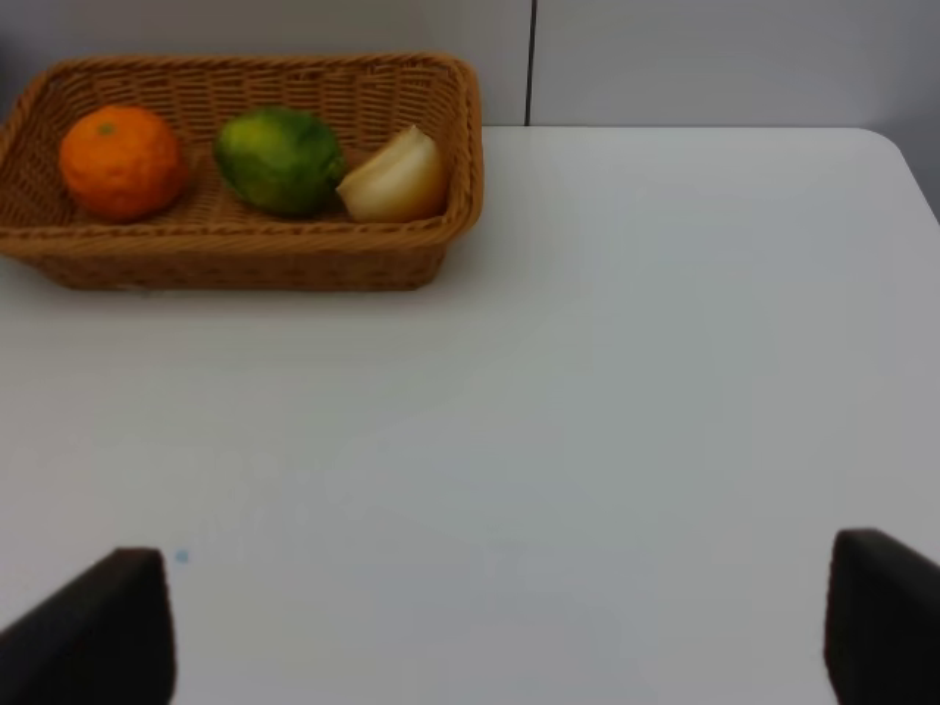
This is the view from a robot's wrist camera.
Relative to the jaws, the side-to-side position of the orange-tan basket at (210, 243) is 14.3 cm to the left.
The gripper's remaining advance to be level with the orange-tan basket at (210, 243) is 37.1 cm.
